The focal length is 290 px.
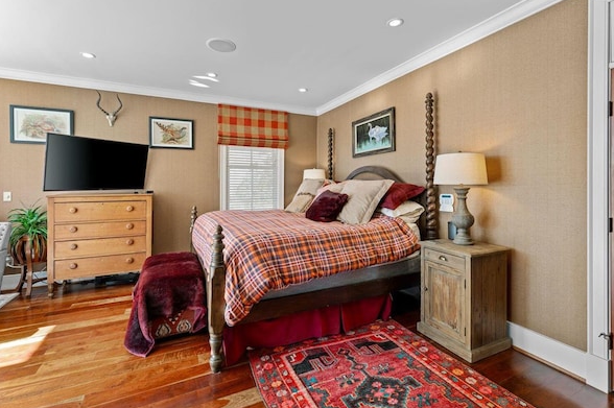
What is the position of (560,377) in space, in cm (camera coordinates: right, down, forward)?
(161, 110, 190)

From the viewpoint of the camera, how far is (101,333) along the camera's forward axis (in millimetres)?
2329

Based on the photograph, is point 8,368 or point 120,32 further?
point 120,32

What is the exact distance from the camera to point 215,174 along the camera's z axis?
14.3ft

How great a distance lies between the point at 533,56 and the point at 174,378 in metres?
3.34

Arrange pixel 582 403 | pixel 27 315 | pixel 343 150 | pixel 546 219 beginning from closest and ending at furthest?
pixel 582 403 → pixel 546 219 → pixel 27 315 → pixel 343 150

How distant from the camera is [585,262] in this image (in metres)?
1.90

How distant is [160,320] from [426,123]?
117 inches

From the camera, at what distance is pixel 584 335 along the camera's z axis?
190 centimetres

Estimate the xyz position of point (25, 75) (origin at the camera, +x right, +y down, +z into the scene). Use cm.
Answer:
(-336, -153, 325)

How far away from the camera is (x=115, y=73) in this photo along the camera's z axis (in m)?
3.33

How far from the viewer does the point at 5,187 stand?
10.7 ft

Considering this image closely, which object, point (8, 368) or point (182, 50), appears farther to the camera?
point (182, 50)

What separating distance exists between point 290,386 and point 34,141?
4.11 metres

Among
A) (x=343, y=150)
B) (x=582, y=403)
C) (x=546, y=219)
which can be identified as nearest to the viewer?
(x=582, y=403)

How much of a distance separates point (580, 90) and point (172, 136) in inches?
170

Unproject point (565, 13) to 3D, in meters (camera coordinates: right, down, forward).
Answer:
(1.73, -1.28, 1.96)

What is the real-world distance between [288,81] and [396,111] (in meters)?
1.41

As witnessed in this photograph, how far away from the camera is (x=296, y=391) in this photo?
1683mm

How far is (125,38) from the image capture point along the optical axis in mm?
2510

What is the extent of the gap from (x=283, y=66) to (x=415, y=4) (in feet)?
4.94

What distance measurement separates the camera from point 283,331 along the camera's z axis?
7.19ft

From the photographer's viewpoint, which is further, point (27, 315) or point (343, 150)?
point (343, 150)
